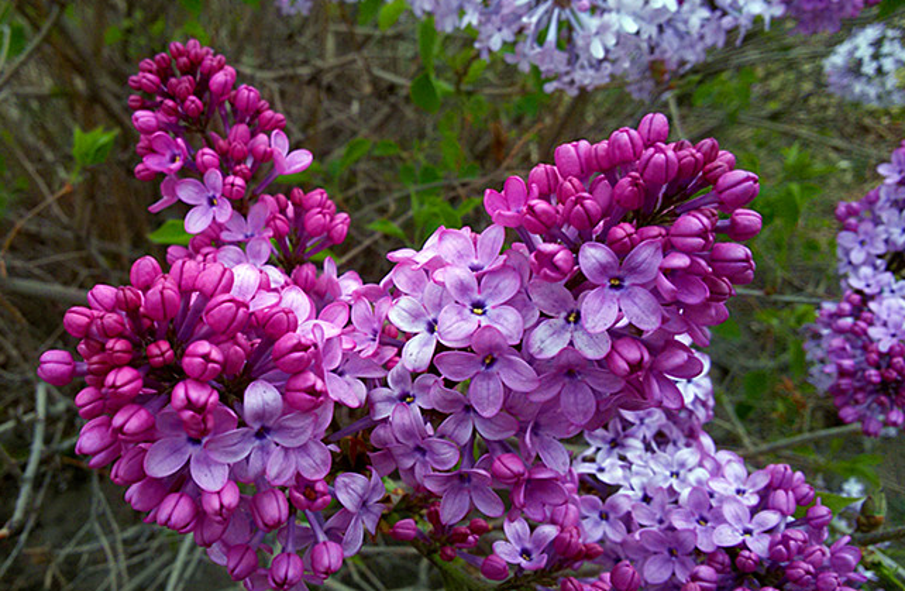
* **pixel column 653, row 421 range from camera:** 218 millimeters
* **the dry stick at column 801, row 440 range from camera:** 312 millimeters
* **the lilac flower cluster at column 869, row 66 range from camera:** 362 millimeters
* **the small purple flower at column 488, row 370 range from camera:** 158 millimeters
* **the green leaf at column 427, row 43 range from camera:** 293 millimeters
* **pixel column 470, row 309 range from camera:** 158 millimeters
